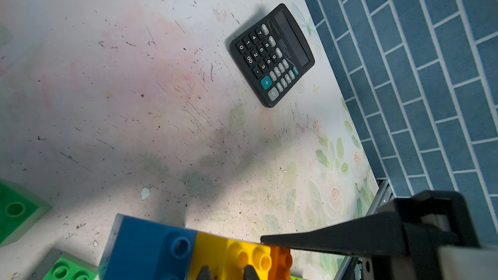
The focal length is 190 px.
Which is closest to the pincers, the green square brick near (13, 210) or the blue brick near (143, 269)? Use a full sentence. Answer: Among the green square brick near (13, 210) and the blue brick near (143, 269), the end effector's fingertips are closer to the blue brick.
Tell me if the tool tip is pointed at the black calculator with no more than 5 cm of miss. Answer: No
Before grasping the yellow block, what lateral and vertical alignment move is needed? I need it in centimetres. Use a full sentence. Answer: To line the gripper up with the yellow block, it should move 0 cm to the left and 1 cm up.
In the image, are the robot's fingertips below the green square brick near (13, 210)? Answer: Yes.
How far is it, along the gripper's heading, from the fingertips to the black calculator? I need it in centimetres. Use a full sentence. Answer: Depth-wise, along the approach, the black calculator lies in front of the fingers by 31 cm.
